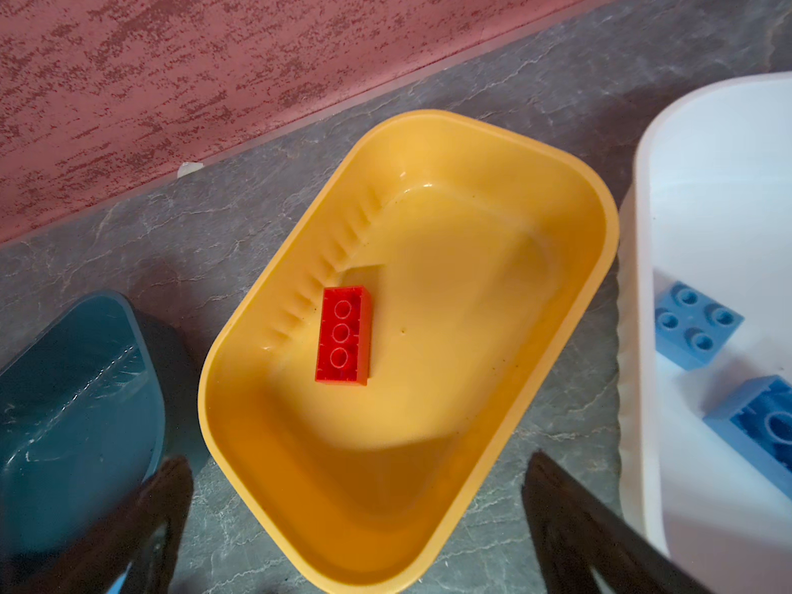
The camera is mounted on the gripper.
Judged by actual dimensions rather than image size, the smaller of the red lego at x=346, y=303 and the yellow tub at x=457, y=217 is the red lego.
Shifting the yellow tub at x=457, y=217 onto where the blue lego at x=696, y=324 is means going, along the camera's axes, 100mm right, 67mm down and 82mm back.
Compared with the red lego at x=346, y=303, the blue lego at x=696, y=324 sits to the right in the photo.
